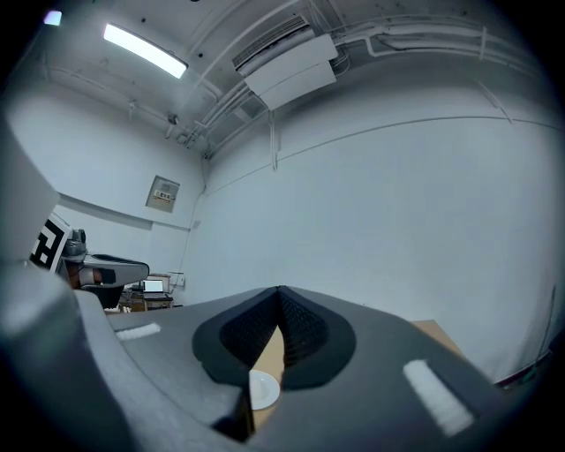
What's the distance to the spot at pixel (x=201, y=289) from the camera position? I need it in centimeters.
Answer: Approximately 157.1 centimeters.
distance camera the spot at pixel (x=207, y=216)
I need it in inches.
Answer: Approximately 74.0 inches.
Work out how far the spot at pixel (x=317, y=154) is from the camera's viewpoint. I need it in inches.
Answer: Approximately 41.6 inches.
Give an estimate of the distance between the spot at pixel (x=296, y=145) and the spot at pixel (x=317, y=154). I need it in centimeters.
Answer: Approximately 28.5 centimeters.
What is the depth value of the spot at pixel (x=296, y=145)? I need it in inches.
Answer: Approximately 47.7 inches.
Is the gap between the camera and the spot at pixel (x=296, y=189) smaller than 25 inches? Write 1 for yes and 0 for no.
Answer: 0
